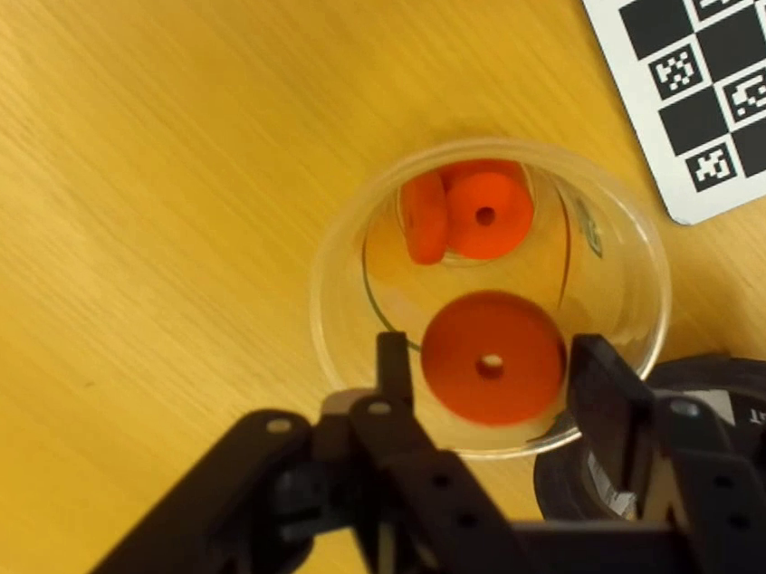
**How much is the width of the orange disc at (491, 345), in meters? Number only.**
0.035

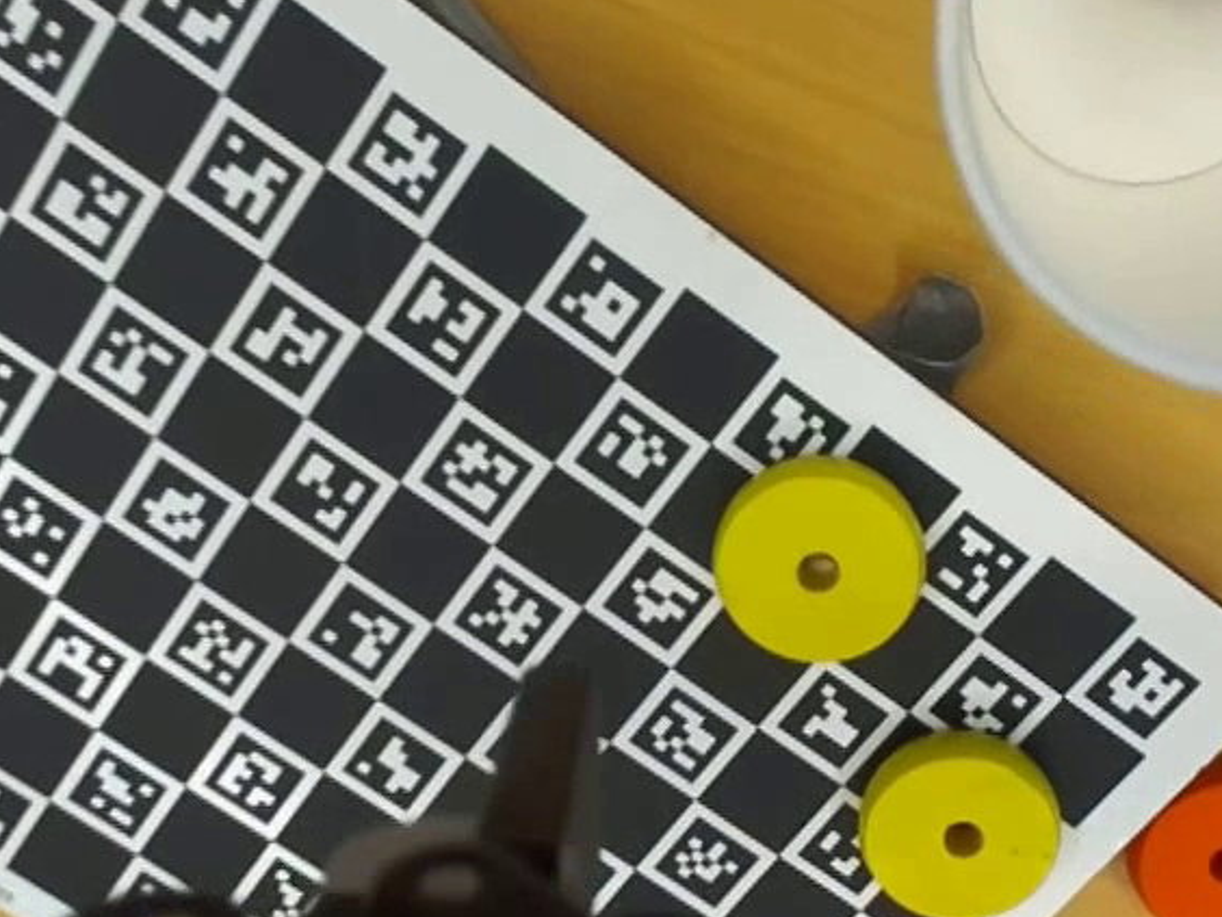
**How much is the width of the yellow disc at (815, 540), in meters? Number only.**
0.036

